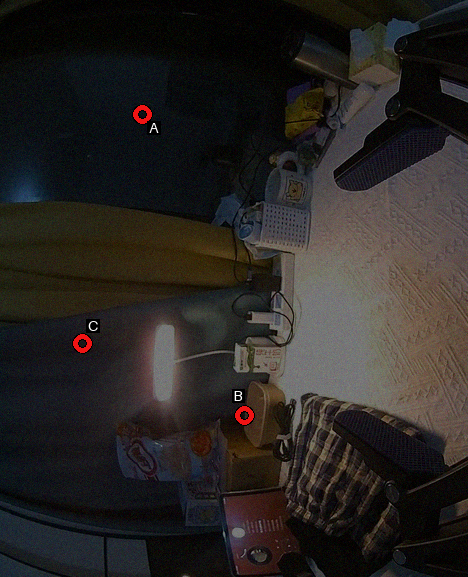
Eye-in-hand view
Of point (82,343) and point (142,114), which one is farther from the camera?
Point (142,114).
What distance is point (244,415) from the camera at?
27.9 inches.
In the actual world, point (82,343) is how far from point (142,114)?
25.6 inches.
